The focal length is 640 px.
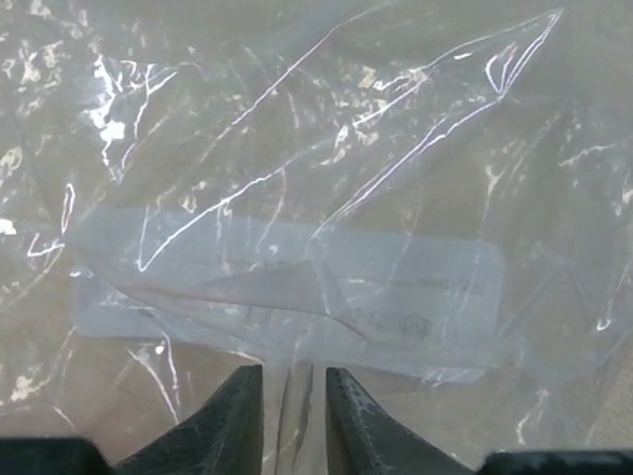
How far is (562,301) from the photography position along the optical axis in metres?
0.187

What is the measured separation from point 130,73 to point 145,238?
0.160ft

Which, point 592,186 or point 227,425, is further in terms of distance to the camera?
point 592,186

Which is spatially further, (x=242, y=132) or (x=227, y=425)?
(x=242, y=132)

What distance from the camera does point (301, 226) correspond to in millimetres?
185

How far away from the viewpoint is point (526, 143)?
0.614 feet

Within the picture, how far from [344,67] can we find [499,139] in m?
0.050

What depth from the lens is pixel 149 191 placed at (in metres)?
0.185

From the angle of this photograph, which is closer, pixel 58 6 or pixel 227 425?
pixel 227 425

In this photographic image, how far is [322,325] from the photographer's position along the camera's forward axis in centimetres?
18.5

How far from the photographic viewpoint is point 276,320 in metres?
0.185

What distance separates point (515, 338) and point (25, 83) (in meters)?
0.162

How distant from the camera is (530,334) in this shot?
18.7cm

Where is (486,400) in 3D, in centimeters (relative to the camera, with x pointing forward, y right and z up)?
(18.7, 4.9, -4.7)

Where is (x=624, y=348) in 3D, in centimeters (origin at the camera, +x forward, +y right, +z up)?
(18.8, 8.9, -3.2)

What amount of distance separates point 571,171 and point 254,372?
0.112 metres

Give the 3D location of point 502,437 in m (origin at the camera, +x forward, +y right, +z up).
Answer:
(0.187, 0.053, -0.058)

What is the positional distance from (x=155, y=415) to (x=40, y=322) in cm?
4.3

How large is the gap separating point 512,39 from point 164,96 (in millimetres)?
104

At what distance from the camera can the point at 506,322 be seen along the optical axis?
187mm

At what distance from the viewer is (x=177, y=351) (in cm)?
18.5
